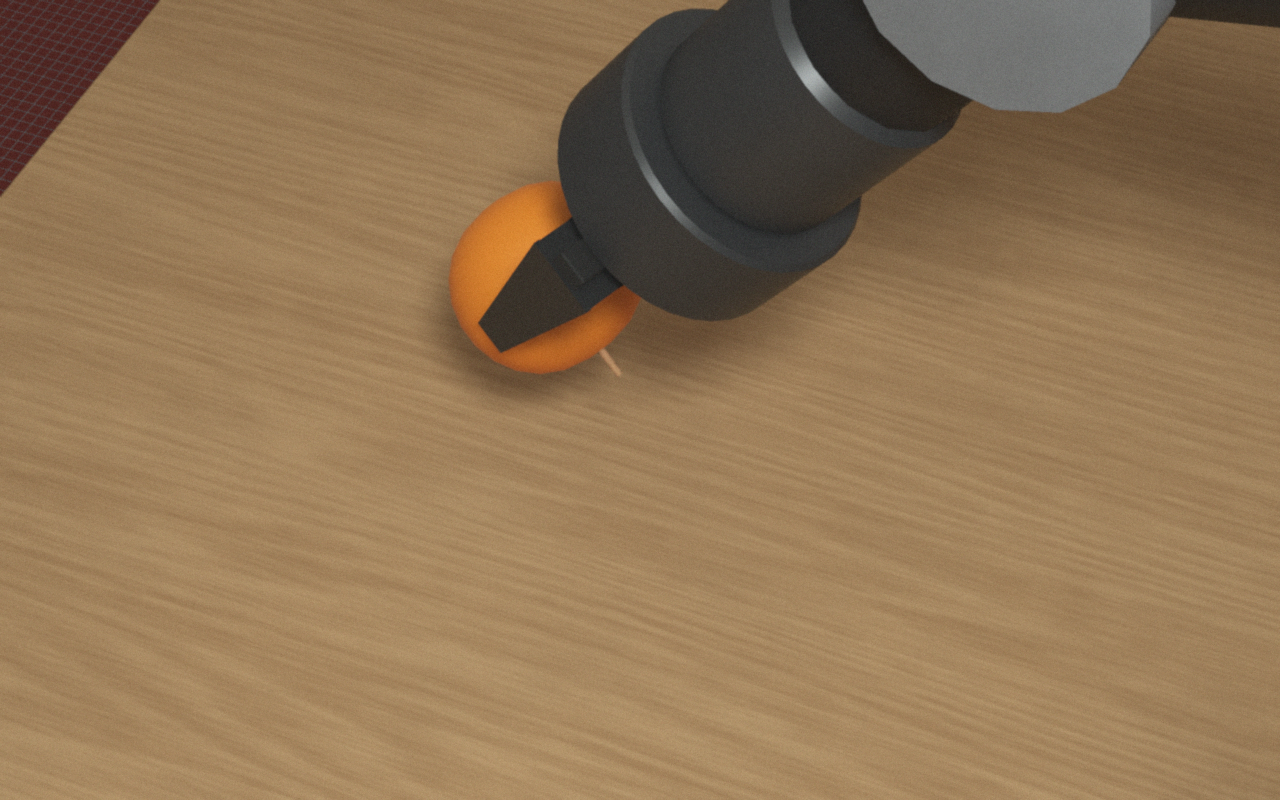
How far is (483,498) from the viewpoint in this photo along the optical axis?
0.67 meters

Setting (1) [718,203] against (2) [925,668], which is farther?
(2) [925,668]

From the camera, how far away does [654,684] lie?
24.62 inches

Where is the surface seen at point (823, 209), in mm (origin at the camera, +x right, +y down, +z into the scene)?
(49, -51, 515)

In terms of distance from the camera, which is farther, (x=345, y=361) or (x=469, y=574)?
(x=345, y=361)

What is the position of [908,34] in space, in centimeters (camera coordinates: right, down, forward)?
(6.2, -8.4, 44.4)

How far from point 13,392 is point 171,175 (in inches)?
4.67

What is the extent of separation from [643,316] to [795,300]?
5.8cm

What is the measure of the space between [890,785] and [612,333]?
166mm

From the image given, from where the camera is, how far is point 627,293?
0.60 meters

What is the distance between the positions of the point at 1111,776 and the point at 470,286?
25.4 centimetres

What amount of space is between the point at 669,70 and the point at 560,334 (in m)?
0.11

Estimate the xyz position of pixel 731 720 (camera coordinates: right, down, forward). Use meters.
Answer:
(0.029, 0.103, 0.618)

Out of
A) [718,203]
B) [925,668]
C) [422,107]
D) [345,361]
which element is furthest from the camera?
[422,107]

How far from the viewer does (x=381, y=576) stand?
0.65 metres

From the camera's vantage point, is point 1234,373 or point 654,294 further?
point 1234,373

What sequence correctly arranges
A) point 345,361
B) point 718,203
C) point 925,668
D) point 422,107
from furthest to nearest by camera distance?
point 422,107 > point 345,361 > point 925,668 > point 718,203

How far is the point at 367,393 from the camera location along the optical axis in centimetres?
69.8

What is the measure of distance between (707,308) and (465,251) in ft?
0.31

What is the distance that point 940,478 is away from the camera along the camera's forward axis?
68.1 centimetres

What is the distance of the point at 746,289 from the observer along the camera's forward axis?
1.751 feet

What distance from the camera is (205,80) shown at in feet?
2.63

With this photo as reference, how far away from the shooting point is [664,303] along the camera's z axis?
54.1cm
